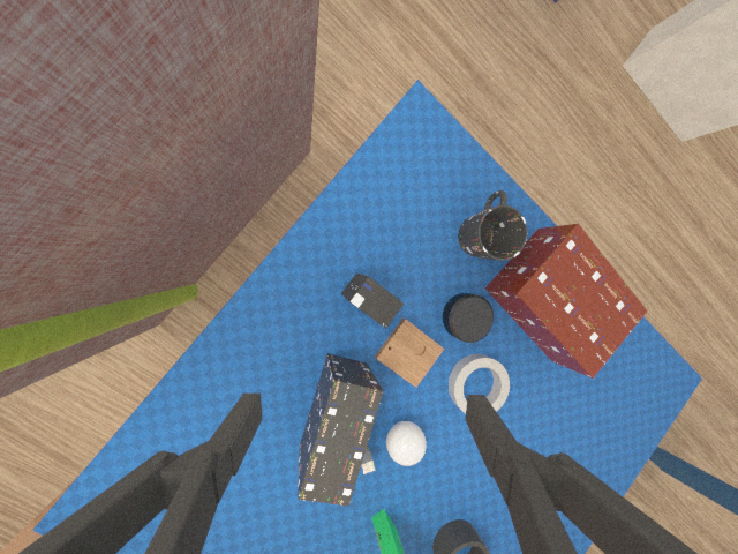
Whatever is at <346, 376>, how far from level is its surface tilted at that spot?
90 deg
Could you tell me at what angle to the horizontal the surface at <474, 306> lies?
0 deg
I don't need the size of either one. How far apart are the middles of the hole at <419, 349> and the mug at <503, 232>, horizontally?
229 mm
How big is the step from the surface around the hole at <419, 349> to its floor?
5 mm
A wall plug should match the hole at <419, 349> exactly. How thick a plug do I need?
24 mm
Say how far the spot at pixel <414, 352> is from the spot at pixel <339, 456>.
207 mm
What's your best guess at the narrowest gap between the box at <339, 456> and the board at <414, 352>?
17 mm
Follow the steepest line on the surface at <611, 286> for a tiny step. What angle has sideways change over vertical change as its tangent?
90 deg
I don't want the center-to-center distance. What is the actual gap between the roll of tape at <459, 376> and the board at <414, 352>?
46 mm
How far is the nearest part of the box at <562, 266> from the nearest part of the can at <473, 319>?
22 mm
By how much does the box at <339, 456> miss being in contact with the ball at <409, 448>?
65 mm
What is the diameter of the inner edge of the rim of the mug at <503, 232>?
81 mm
